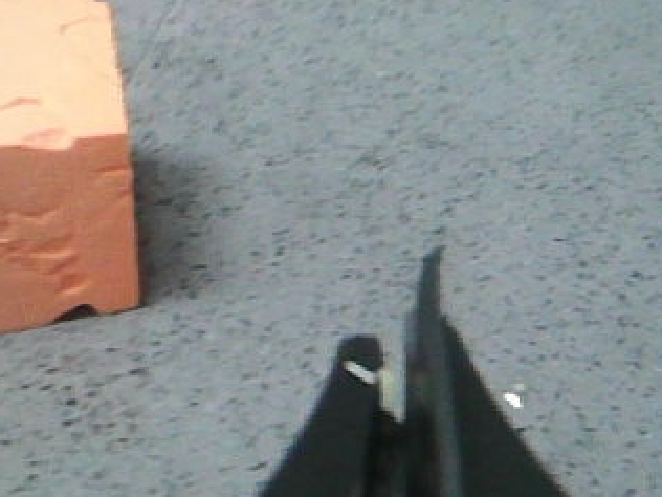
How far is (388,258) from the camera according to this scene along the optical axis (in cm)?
29.1

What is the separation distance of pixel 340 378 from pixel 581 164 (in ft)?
0.79

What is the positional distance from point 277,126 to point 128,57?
0.201 ft

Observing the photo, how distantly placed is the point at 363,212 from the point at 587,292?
0.223ft

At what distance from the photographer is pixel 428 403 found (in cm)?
9.6

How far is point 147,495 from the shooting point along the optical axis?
23.7 cm

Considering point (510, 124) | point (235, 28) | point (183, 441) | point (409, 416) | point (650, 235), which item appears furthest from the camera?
point (235, 28)

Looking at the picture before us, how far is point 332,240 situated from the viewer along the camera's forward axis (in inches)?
11.62

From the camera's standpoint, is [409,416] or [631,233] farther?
[631,233]

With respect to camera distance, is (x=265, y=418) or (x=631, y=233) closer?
(x=265, y=418)

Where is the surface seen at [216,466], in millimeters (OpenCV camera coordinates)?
(-26, 49, 243)

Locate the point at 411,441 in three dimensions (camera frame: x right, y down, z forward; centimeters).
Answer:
(0.7, 1.7, 9.7)

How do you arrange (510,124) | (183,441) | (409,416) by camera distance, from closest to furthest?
(409,416)
(183,441)
(510,124)

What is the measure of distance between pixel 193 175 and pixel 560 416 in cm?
12.7

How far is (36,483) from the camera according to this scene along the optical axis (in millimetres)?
238

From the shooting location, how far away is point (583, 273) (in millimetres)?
292

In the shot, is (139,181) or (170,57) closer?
(139,181)

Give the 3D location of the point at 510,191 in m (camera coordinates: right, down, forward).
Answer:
(0.055, -0.017, 0.315)

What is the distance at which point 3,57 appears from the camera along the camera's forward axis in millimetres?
247

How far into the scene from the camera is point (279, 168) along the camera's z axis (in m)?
0.32

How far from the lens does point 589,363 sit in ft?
0.89
